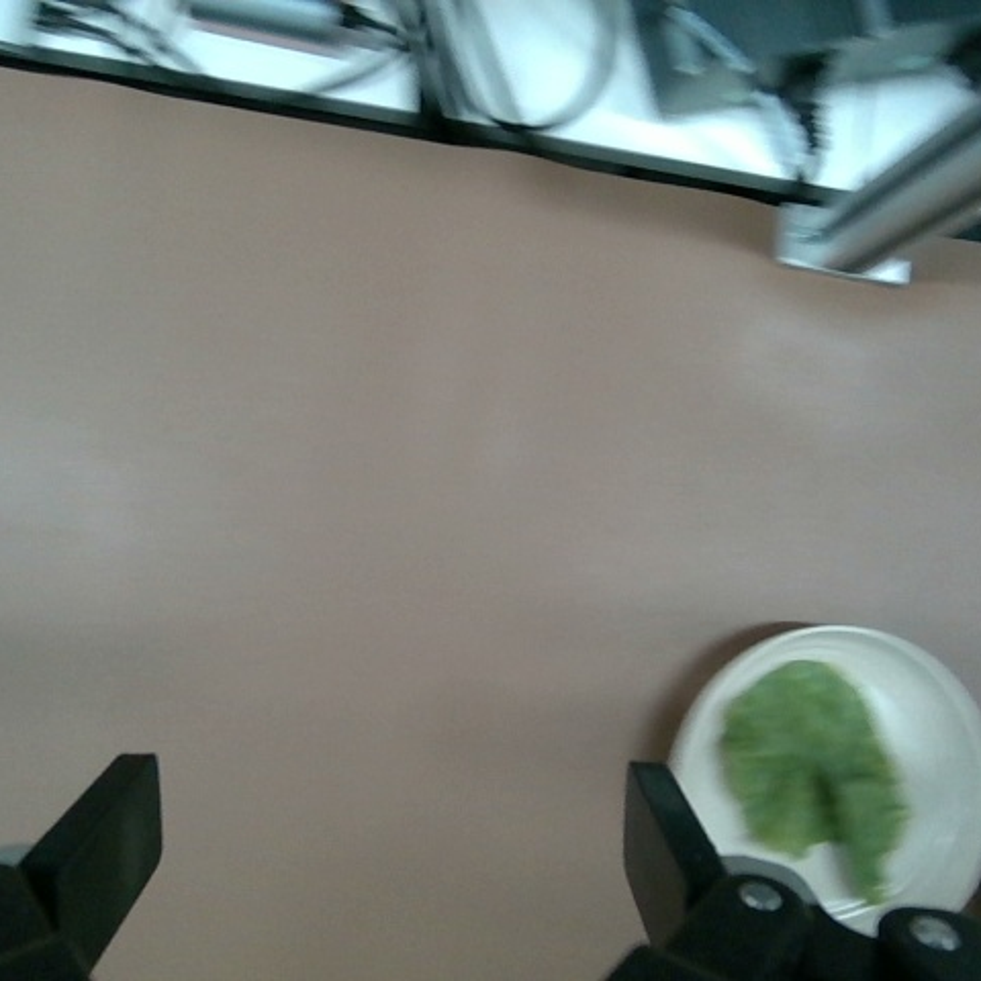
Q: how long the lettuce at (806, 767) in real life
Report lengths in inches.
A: My estimate is 5.7 inches.
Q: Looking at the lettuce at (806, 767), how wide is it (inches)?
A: Around 3.8 inches, I'd say.
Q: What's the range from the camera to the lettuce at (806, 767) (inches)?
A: It's 18.2 inches away.
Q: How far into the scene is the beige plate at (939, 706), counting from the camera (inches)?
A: 18.5 inches, roughly.
